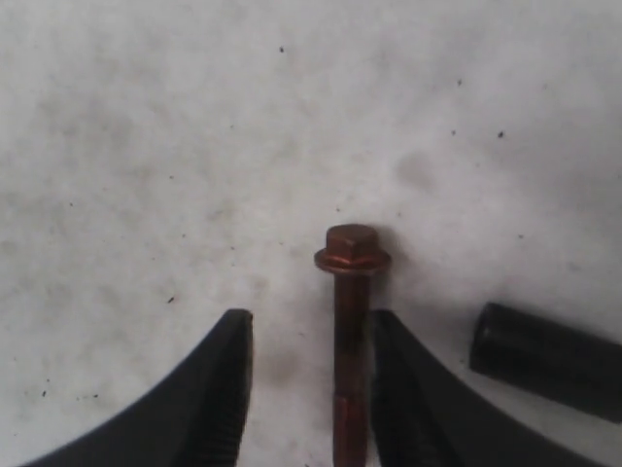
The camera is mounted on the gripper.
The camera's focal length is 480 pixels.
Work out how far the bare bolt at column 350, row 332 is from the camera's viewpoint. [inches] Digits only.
5.1

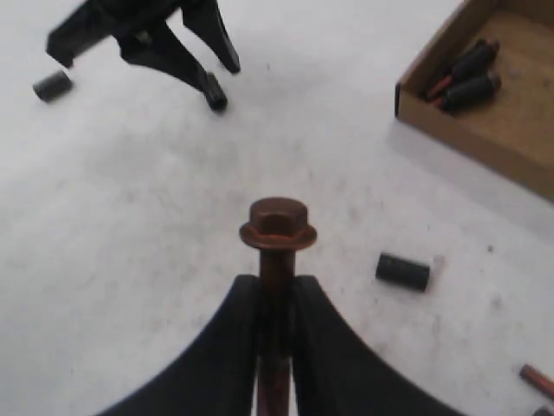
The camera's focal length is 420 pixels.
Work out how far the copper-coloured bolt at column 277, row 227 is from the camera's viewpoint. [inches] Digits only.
4.2

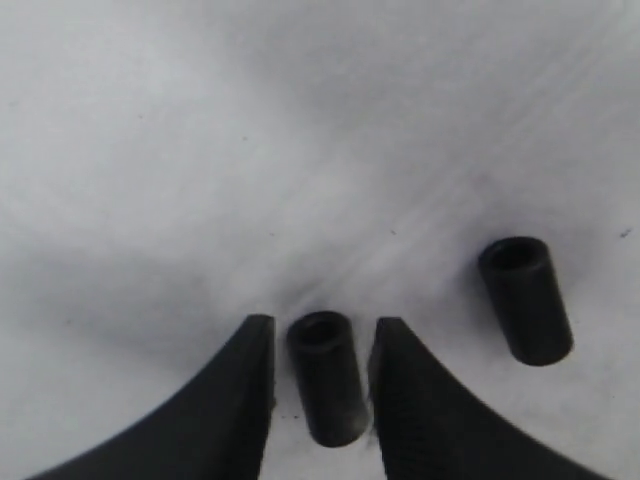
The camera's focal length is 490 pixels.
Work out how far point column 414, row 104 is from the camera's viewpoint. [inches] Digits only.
4.9

